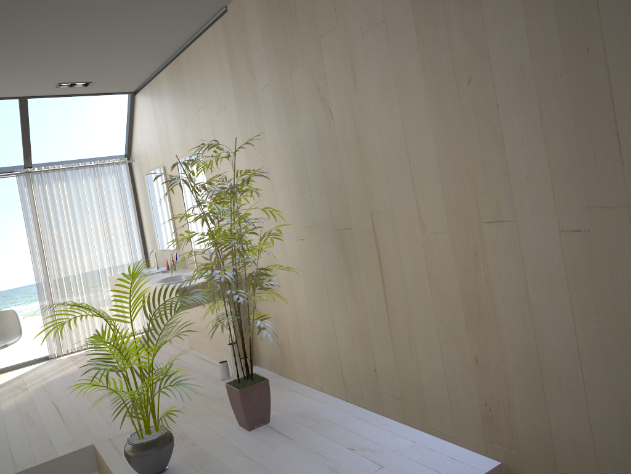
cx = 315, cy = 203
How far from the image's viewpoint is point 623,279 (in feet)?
6.09

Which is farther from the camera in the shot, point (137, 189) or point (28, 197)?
point (137, 189)

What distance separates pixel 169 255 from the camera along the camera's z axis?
596cm

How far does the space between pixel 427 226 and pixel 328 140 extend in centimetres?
87

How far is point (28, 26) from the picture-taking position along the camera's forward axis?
12.1ft

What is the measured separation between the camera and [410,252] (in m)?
2.72

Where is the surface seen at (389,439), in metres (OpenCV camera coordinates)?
(0.39, 1.22, 2.83)

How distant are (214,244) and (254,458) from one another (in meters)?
1.16

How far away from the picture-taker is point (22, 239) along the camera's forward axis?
1494cm

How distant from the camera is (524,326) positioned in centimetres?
222

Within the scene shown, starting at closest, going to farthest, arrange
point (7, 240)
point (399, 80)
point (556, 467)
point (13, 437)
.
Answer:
point (556, 467)
point (399, 80)
point (13, 437)
point (7, 240)

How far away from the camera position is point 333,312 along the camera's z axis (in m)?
3.40

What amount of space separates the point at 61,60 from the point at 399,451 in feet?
12.9

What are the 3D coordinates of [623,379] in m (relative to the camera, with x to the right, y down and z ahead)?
(1.08, 0.61, 1.91)

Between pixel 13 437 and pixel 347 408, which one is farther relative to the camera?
pixel 13 437

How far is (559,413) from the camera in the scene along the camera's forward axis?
2.15 meters

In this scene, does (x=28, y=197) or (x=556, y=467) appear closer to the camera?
(x=556, y=467)

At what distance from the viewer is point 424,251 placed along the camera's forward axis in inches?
104

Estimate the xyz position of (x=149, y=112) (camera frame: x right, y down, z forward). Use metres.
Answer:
(-1.75, -0.97, 5.76)

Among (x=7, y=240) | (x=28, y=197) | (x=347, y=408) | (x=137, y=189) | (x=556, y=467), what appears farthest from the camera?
(x=7, y=240)

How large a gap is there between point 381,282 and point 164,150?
335 centimetres

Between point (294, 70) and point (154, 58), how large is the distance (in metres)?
2.12

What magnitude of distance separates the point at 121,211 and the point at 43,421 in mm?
2866
